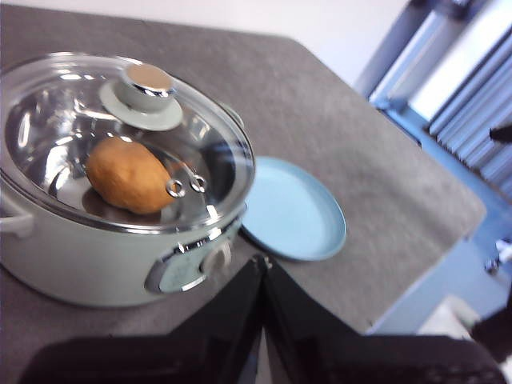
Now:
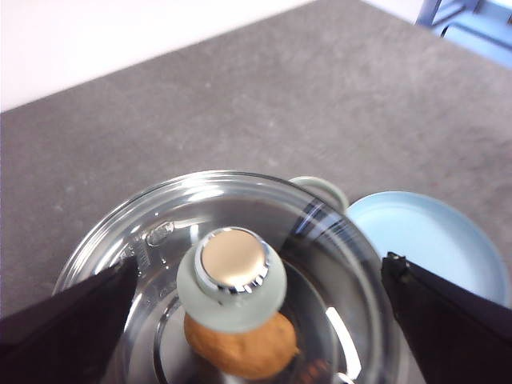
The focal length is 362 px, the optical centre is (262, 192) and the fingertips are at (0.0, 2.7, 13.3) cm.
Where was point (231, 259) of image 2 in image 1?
[147, 79]
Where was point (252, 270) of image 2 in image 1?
[160, 89]
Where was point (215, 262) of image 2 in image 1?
[136, 76]
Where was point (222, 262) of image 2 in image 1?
[141, 78]
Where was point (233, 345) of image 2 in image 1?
[124, 171]
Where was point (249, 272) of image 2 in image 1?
[155, 89]
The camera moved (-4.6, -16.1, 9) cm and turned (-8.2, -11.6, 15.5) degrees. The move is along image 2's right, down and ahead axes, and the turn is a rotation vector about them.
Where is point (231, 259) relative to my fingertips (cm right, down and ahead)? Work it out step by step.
In image 1: (147, 79)
Lens distortion: small
With the camera's turn undone = (147, 79) rotated by (8.2, 11.6, -15.5) degrees = (187, 53)
Parallax in y = 53 - 259 = -206 px
Pixels from centre = 53 - 192 = -139 px
Depth = (focal length × move down - pixels from centre × move ahead) / parallax = (362 × (-16.1) - (-139) × 9) / (-206) = (-5828.2 - (-1251)) / (-206) = -4577.2 / (-206) = 22.2 cm
Right of the camera = (x - centre x) × depth / focal length = (231 - 262) × 22.2 / 362 = -1.9 cm
Down from the camera = (y - centre y) × depth / focal length = (259 - 192) × 22.2 / 362 = 4.1 cm
Offset = (right, down, depth) - fingertips = (-1.9, 4.1, 22.2) - (0.0, 2.7, 13.3) = (-1.9, 1.4, 8.9) cm
Between the fingers? no
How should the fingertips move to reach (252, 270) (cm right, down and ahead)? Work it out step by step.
In image 1: (160, 89)
Lens distortion: small
With the camera's turn undone = (160, 89) rotated by (8.2, 11.6, -15.5) degrees = (202, 59)
Parallax in y = 59 - 270 = -211 px
Pixels from centre = 59 - 192 = -133 px
Depth = (focal length × move down - pixels from centre × move ahead) / parallax = (362 × (-16.1) - (-133) × 9) / (-211) = (-5828.2 - (-1197)) / (-211) = -4631.2 / (-211) = 21.9 cm
Right of the camera = (x - centre x) × depth / focal length = (252 - 262) × 21.9 / 362 = -0.6 cm
Down from the camera = (y - centre y) × depth / focal length = (270 - 192) × 21.9 / 362 = 4.7 cm
Offset = (right, down, depth) - fingertips = (-0.6, 4.7, 21.9) - (0.0, 2.7, 13.3) = (-0.6, 2.0, 8.6) cm
Between the fingers? no
